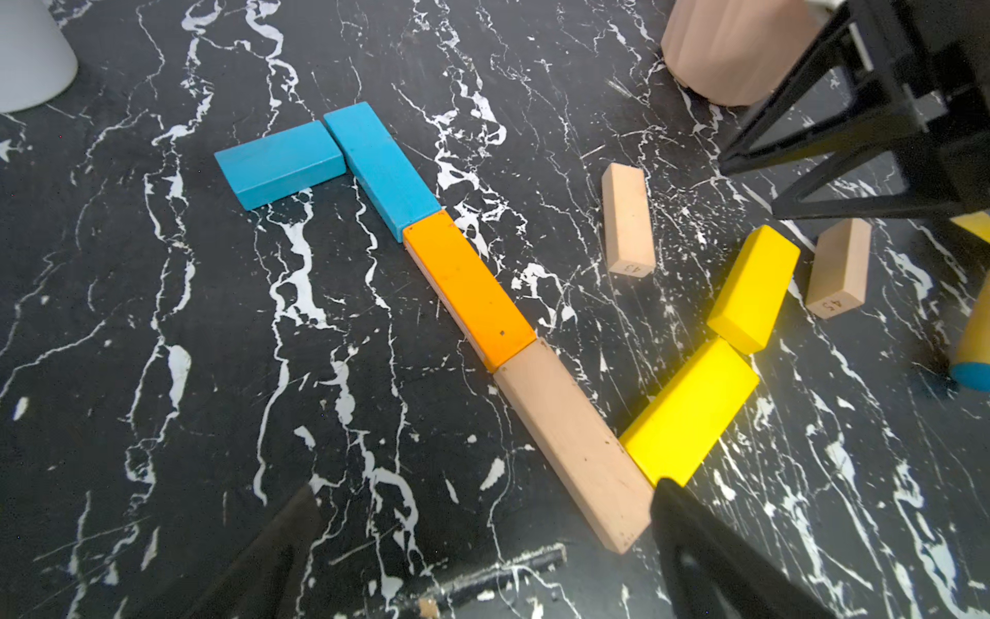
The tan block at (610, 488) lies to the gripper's right.
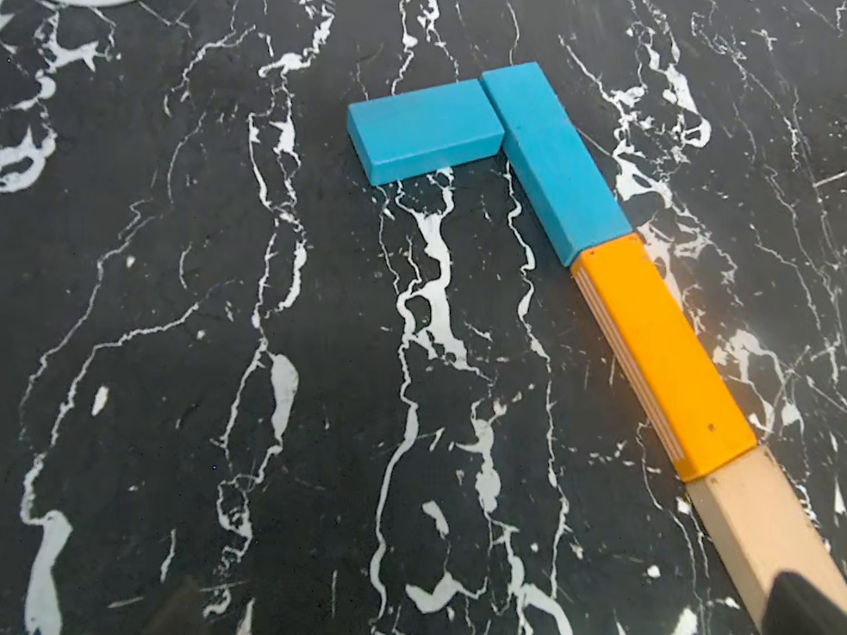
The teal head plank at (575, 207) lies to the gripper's right.
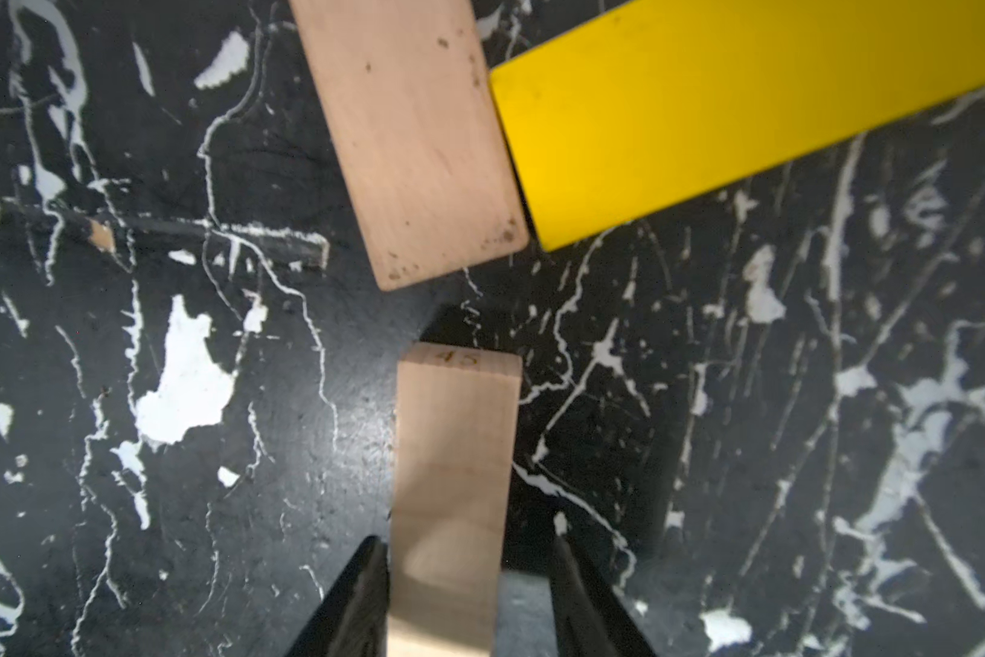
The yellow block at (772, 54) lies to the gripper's right.
